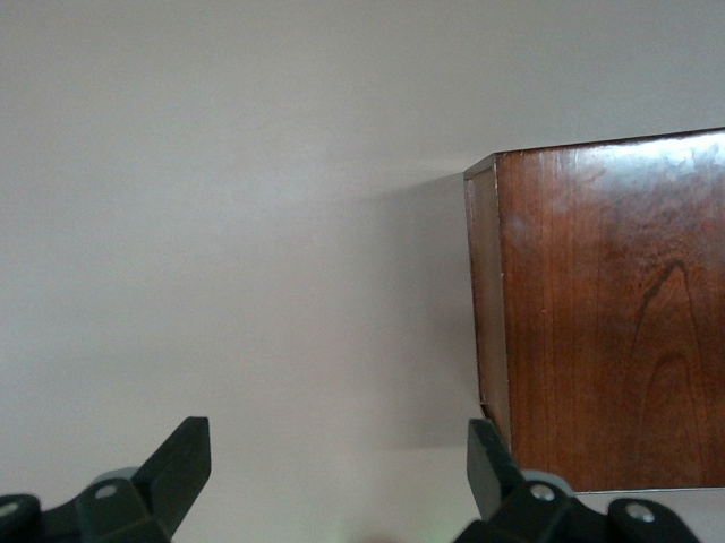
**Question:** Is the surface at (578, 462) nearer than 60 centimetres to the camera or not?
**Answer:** Yep.

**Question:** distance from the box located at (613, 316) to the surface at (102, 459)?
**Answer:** 79.0 centimetres

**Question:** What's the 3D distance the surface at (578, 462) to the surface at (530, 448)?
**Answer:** Roughly 4.9 centimetres in a straight line.

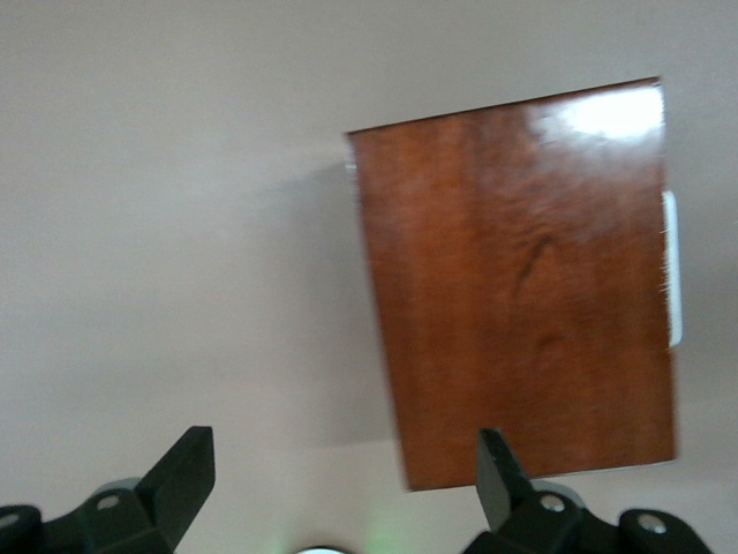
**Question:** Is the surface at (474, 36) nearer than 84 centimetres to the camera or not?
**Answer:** Yep.

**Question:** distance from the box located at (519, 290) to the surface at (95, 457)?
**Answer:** 70.7 centimetres

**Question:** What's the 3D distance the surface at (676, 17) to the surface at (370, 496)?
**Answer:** Roughly 75.5 centimetres in a straight line.

